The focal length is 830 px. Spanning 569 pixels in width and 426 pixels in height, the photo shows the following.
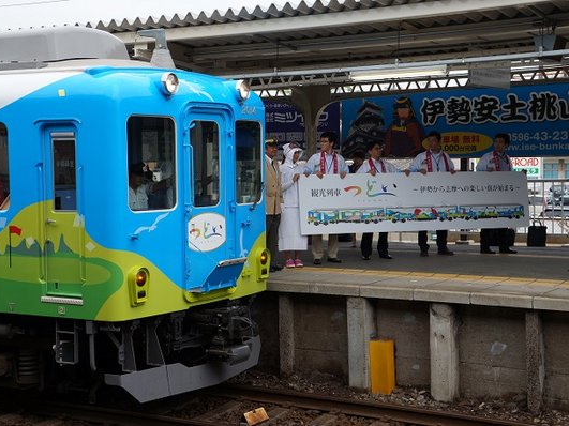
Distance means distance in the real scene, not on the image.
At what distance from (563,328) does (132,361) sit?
3956 millimetres

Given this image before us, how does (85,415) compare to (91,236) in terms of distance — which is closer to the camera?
(91,236)

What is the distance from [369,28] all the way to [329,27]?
109 cm

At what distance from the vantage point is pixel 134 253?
676cm

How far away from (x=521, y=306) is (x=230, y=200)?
2.87 meters

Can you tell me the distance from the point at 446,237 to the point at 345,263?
6.36 feet

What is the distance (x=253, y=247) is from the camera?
26.7ft

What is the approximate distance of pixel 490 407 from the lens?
8013 mm

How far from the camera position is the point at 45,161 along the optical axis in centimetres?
689

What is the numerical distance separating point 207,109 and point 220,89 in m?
0.33

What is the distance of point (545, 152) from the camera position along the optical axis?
1584 cm

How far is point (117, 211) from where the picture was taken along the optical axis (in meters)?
6.62

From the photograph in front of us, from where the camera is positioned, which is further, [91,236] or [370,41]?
[370,41]

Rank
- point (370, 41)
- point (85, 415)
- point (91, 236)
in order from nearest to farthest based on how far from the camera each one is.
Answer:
point (91, 236), point (85, 415), point (370, 41)

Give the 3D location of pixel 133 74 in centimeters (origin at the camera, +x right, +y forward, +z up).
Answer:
(-127, 694, 117)

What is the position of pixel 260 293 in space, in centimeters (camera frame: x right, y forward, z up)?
(-27, 947, -93)

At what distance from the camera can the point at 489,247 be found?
12116 mm

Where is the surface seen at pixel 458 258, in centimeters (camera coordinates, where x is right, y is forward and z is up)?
(238, 1134, -62)

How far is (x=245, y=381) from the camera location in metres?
9.30

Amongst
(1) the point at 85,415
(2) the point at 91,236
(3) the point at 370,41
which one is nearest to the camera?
(2) the point at 91,236

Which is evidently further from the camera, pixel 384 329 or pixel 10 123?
pixel 384 329

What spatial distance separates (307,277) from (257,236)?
1.40m

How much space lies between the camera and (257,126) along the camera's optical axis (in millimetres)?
8279
